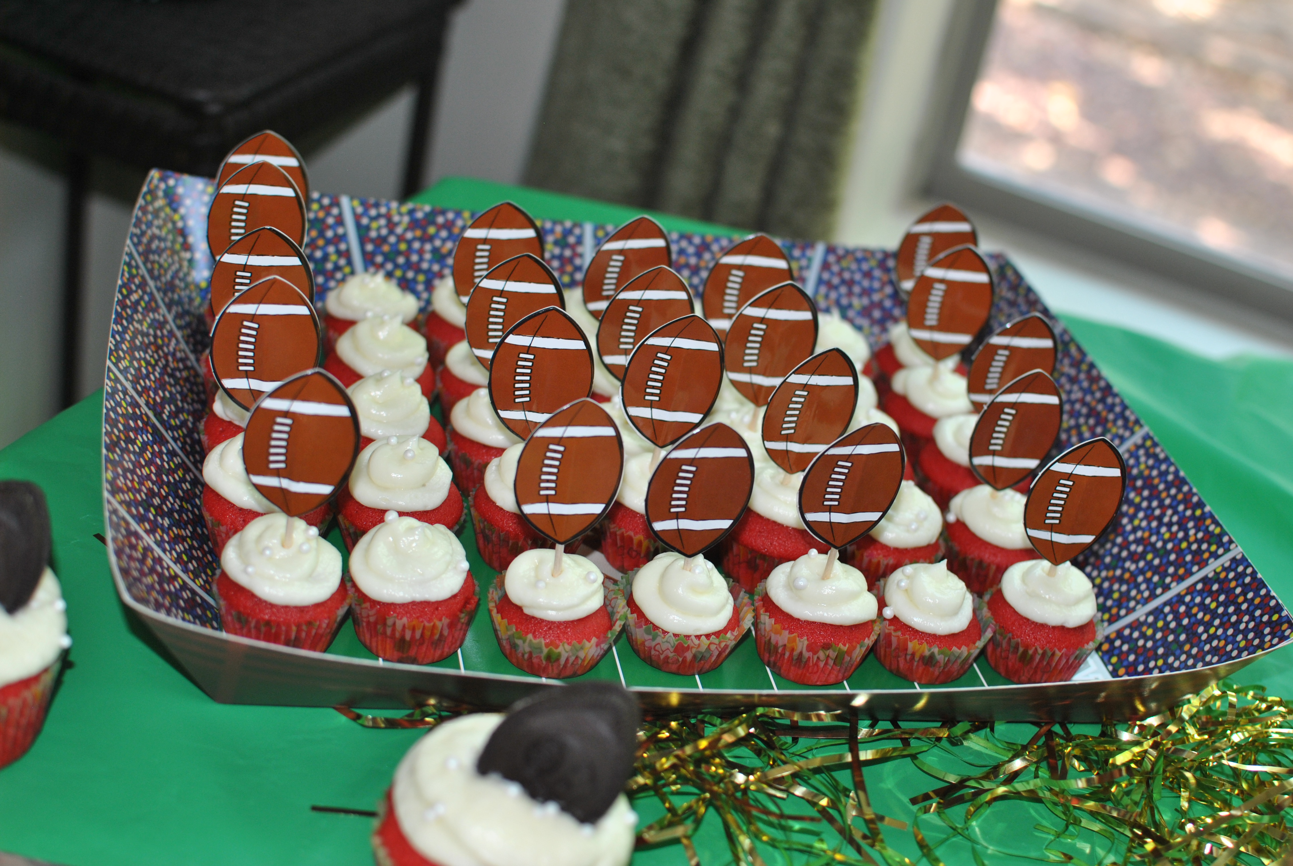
**Question:** How far back from the lens is the cupcake at column 410, row 590? In m, please. Use a full sentence.
**Answer:** Along the camera's viewing axis, the cupcake at column 410, row 590 is 0.607 meters out.

**Question:** What distance separates the football cupcake topper at column 302, row 442 from the brown paper football at column 569, row 471? In m, please. Use a full sentence.
**Answer:** The distance from the football cupcake topper at column 302, row 442 to the brown paper football at column 569, row 471 is 0.092 meters.

**Question:** Need depth of the white frosting swirl at column 283, row 563 from the camera. In m, please. Use a full sentence.
**Answer:** In camera coordinates, the white frosting swirl at column 283, row 563 has a depth of 0.593 meters.

**Question:** Checking: how far is the brown paper football at column 569, row 471 from my camera right now? In m, please. Use a full sentence.
**Answer:** The estimated depth of the brown paper football at column 569, row 471 from the camera is 0.601 meters.

**Question:** I'd like the distance from the camera to the paper cupcake liner at column 550, row 651. In m, please. Use a full sentence.
**Answer:** The camera depth at the paper cupcake liner at column 550, row 651 is 0.611 meters.

**Question:** Estimate the camera's range to the football cupcake topper at column 302, row 442. In m, please. Use a full sentence.
**Answer:** In camera coordinates, the football cupcake topper at column 302, row 442 has a depth of 0.577 meters.

**Question:** Where along the depth axis is the surface at column 559, row 640, counting from the camera? In m, please. Use a full sentence.
**Answer:** Measured from the camera, the surface at column 559, row 640 is 0.610 meters away.

